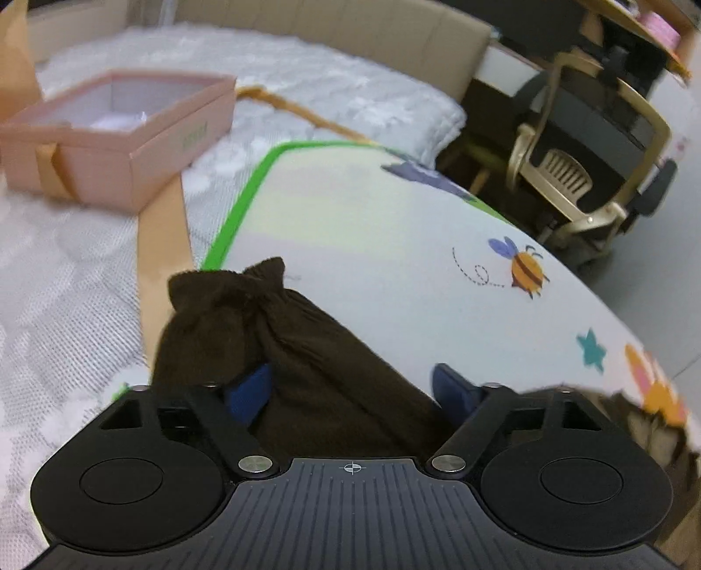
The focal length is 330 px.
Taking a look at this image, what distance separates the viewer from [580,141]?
929 millimetres

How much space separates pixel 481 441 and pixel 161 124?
0.273 meters

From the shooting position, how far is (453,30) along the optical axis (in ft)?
2.770

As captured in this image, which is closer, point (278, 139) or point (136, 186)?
point (136, 186)

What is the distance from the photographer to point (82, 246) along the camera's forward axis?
0.171 meters

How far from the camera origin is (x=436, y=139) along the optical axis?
23.69 inches

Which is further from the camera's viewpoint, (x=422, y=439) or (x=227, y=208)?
(x=227, y=208)

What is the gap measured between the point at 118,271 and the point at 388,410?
0.595ft

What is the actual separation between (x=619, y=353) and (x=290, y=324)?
0.342 m

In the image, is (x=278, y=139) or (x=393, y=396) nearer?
(x=393, y=396)

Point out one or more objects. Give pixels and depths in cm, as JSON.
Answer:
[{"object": "dark brown knit sleeve", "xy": [280, 346], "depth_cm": 14.8}, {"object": "cartoon-print mat", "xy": [373, 228], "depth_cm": 26.2}]

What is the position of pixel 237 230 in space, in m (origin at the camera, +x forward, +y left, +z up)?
(0.224, 0.083, 0.044)

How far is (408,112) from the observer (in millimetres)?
595

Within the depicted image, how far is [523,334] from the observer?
0.236 m

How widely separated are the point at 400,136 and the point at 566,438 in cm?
51.8

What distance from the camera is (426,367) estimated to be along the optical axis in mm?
191

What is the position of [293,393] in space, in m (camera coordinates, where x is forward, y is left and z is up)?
(0.137, 0.025, -0.044)

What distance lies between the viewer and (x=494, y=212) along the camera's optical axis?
0.355m
